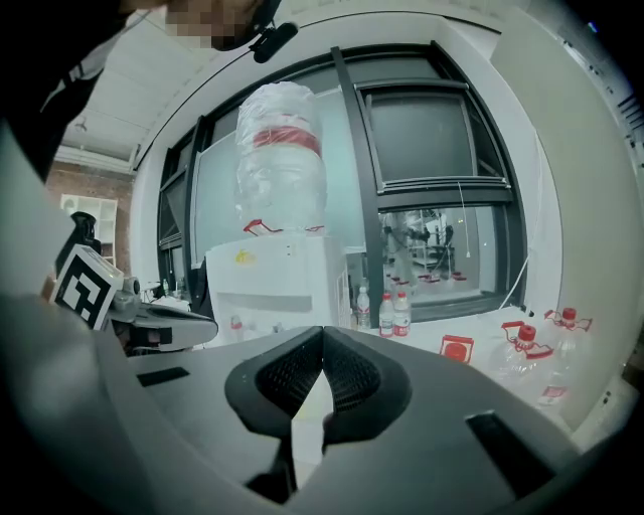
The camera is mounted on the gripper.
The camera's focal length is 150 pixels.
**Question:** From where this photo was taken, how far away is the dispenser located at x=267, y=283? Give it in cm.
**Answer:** I'd say 26.2 centimeters.

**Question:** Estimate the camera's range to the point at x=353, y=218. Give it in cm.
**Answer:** About 86.3 centimeters.

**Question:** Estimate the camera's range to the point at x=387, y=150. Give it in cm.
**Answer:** About 83.1 centimeters from the camera.

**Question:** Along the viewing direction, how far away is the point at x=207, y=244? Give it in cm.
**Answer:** That's 125.1 centimeters.

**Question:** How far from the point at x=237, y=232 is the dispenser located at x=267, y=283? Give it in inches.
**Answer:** Close to 41.9 inches.

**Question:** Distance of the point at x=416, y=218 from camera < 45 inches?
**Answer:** Yes

